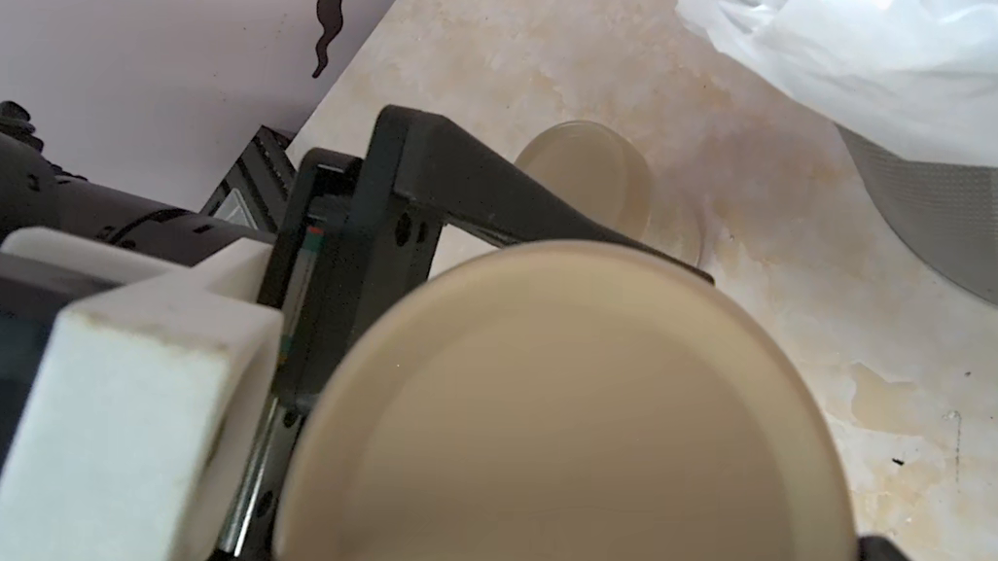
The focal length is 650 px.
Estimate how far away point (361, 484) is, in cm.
9.2
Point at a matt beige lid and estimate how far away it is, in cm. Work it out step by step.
Position in the image: (568, 546)
Edges: (277, 529), (852, 529)
Span in the image = 852 - 277 = 575 px
True span ≈ 7.8 cm
Depth = focal length * true span / span in the image = 650 * 7.8 / 575 = 8.8 cm
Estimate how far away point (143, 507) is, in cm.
7.6
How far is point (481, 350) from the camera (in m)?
0.094
